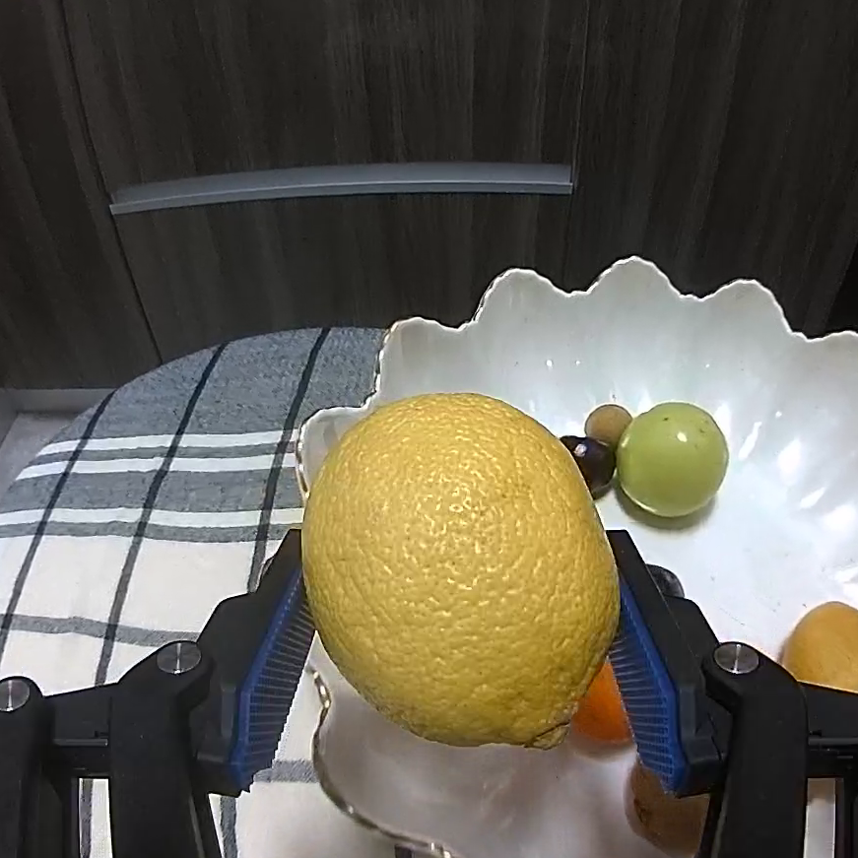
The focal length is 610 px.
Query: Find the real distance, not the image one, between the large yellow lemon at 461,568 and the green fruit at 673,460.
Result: 17.6 centimeters.
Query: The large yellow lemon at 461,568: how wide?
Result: 4.8 centimeters.
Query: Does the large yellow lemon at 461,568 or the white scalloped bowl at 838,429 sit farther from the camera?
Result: The white scalloped bowl.
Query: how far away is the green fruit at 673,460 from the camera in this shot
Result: 23.2 centimeters.
